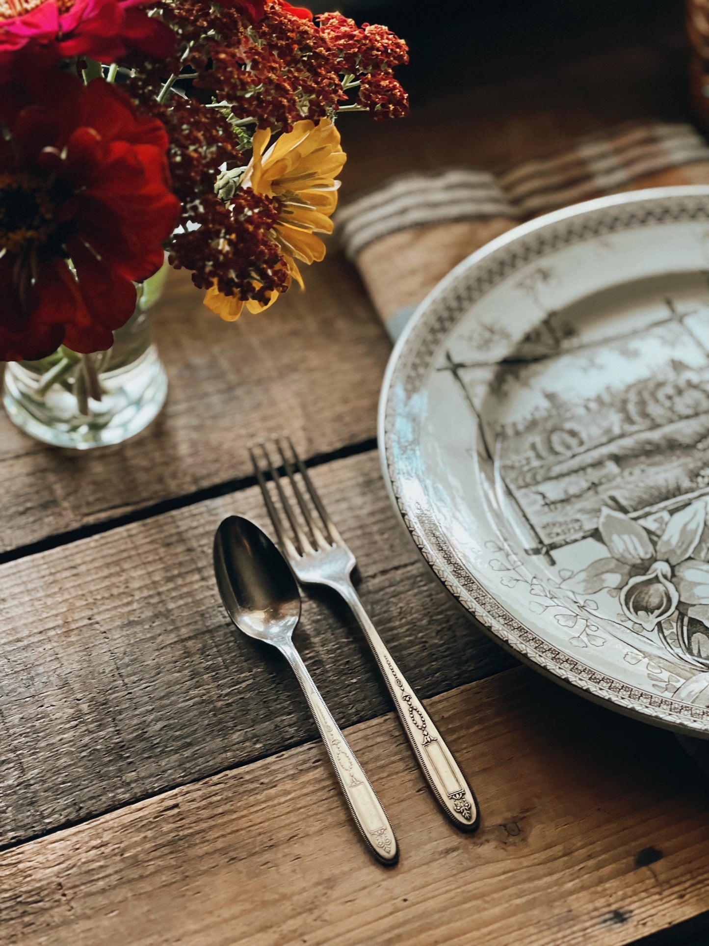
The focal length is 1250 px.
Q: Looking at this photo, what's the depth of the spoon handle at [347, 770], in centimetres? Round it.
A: 44
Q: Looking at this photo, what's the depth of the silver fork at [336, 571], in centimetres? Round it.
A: 49
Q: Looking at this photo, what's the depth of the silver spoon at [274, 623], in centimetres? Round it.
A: 48
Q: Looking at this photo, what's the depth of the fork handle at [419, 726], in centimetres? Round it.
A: 45
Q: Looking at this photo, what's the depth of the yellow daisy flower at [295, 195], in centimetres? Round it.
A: 43
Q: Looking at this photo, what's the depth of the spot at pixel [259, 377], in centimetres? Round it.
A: 58
